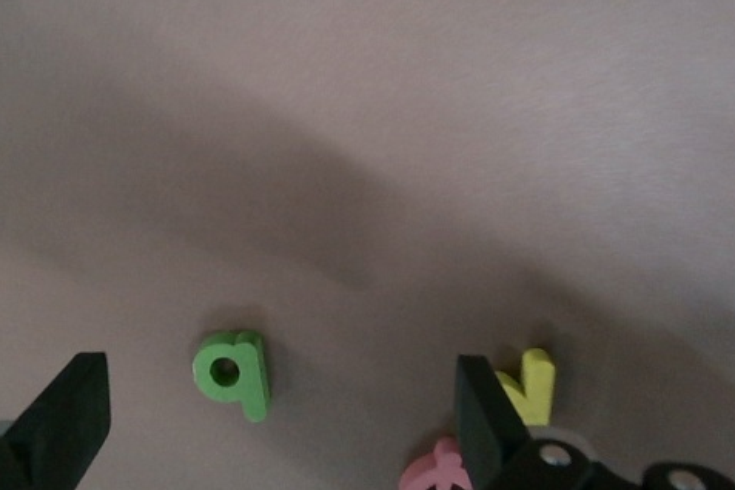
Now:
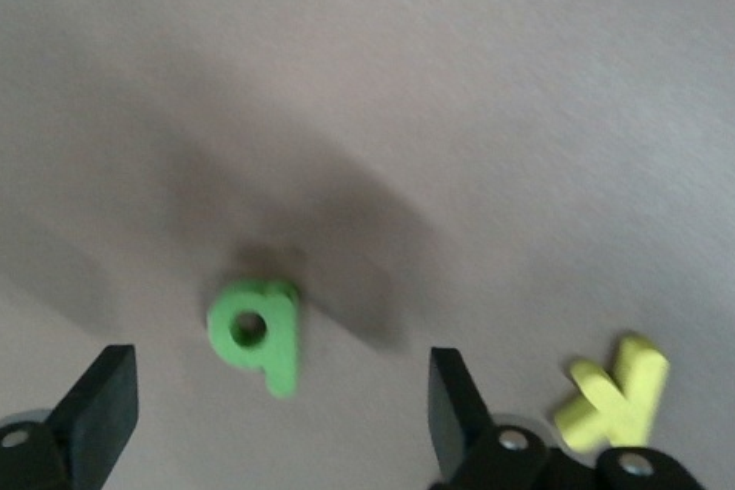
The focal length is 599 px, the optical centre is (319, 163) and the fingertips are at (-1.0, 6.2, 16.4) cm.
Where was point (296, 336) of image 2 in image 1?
[263, 374]
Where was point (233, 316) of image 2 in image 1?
[212, 362]
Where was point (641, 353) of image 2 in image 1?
[533, 361]
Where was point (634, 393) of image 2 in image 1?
[531, 393]
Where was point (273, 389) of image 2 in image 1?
[249, 416]
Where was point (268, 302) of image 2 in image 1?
[238, 349]
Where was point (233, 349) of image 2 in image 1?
[214, 387]
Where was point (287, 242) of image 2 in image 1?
[249, 302]
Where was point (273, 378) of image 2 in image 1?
[248, 408]
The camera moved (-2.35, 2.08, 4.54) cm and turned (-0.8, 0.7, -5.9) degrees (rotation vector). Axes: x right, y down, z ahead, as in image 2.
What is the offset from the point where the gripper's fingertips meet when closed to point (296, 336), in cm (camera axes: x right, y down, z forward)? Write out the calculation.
Match in image 1: (263, 374)
Lens distortion: small
With the camera's turn undone = (263, 374) rotated by (0.8, -0.7, 5.9) degrees = (235, 358)
Disparity in x = 235 - 296 = -61 px
Pixels from centre = 235 - 319 = -84 px
Depth = (focal length * move right - pixels from centre * move ahead) / disparity = (599 * (-2.35) - (-84) * 4.54) / (-61) = (-1407.65 - (-381.36)) / (-61) = -1026.29 / (-61) = 16.8 cm
Right of the camera = (x - centre x) * depth / focal length = (296 - 319) * 16.8 / 599 = -0.6 cm
Down from the camera = (y - centre y) * depth / focal length = (336 - 163) * 16.8 / 599 = 4.9 cm
Offset = (right, down, depth) - fingertips = (-0.6, 4.9, 16.8) - (-1.0, 6.2, 16.4) = (0.4, -1.3, 0.4) cm
Between the fingers? maybe
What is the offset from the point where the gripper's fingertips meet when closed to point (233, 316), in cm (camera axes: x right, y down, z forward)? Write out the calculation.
Match in image 1: (212, 362)
Lens distortion: small
With the camera's turn undone = (212, 362) rotated by (0.8, -0.7, 5.9) degrees = (185, 341)
Disparity in x = 185 - 233 = -48 px
Pixels from centre = 185 - 319 = -134 px
Depth = (focal length * move right - pixels from centre * move ahead) / disparity = (599 * (-2.35) - (-134) * 4.54) / (-48) = (-1407.65 - (-608.36)) / (-48) = -799.29 / (-48) = 16.7 cm
Right of the camera = (x - centre x) * depth / focal length = (233 - 319) * 16.7 / 599 = -2.4 cm
Down from the camera = (y - centre y) * depth / focal length = (316 - 163) * 16.7 / 599 = 4.3 cm
Offset = (right, down, depth) - fingertips = (-2.4, 4.3, 16.7) - (-1.0, 6.2, 16.4) = (-1.4, -1.9, 0.3) cm
Between the fingers? no
